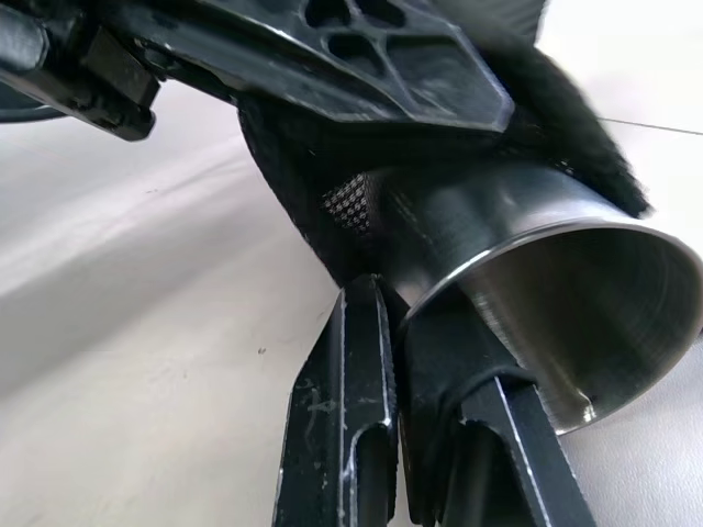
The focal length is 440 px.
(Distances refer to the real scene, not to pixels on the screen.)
the spot at x=174, y=365 to the spot at x=289, y=160 straight line:
3.1 inches
distance from camera to the spot at x=135, y=338:
5.7 inches
distance from the spot at x=557, y=133 to the spot at x=524, y=56:
0.6 inches
depth order the spot at x=174, y=365 vs the spot at x=557, y=133 - farther:
The spot at x=174, y=365
